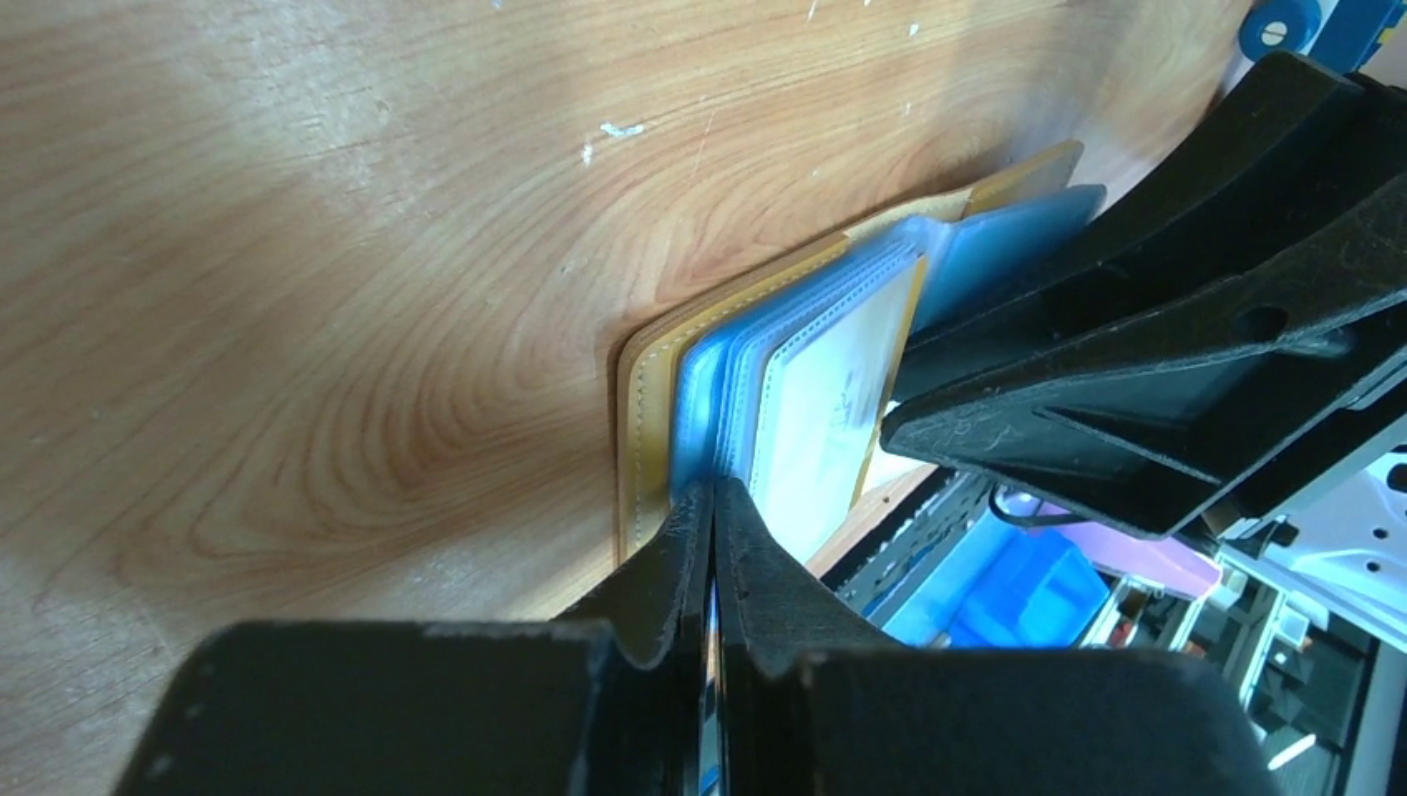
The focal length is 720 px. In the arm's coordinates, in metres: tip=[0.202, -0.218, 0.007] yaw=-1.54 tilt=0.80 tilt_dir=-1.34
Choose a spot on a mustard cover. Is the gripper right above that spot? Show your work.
Mustard cover: at (644, 422)
Going straight down, the gripper lands at: (688, 472)
Offset right in the picture ≈ -0.015 m
Offset up in the picture ≈ 0.027 m
Picture right, in the arm's axes = (cos(yaw), sin(yaw)) = (cos(-1.54), sin(-1.54)) = (0.031, -1.000)
Picture up, in the arm's axes = (-sin(yaw), cos(yaw)) = (1.000, 0.031)
Move = offset right × picture right + offset up × picture up = -0.015 × (0.031, -1.000) + 0.027 × (1.000, 0.031) = (0.027, 0.016) m
New position = tip + move = (0.202, -0.218) + (0.027, 0.016) = (0.229, -0.202) m
Length of the move = √(0.027² + 0.016²) = 0.031 m
Lined up (within 0.02 m)? 0.031 ≥ 0.02, so no
